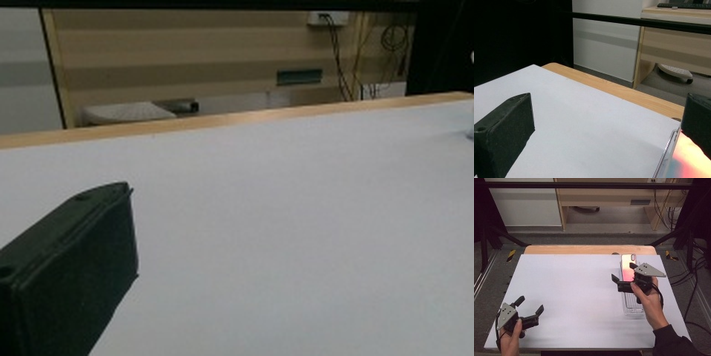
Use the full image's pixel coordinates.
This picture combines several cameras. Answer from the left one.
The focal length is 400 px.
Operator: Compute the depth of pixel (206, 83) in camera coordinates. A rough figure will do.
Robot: Depth: 1.5 m.
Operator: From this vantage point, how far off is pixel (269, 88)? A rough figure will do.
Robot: Depth: 1.6 m.
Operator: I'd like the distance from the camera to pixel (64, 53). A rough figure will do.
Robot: The depth is 1.3 m.
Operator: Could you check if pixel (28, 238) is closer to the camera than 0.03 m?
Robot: no
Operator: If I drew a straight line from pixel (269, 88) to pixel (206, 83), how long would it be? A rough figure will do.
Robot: 0.3 m or so.
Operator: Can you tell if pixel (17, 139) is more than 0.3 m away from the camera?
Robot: yes
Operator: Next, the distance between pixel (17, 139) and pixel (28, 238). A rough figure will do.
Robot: Estimated: 0.5 m.
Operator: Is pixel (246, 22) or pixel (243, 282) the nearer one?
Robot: pixel (243, 282)
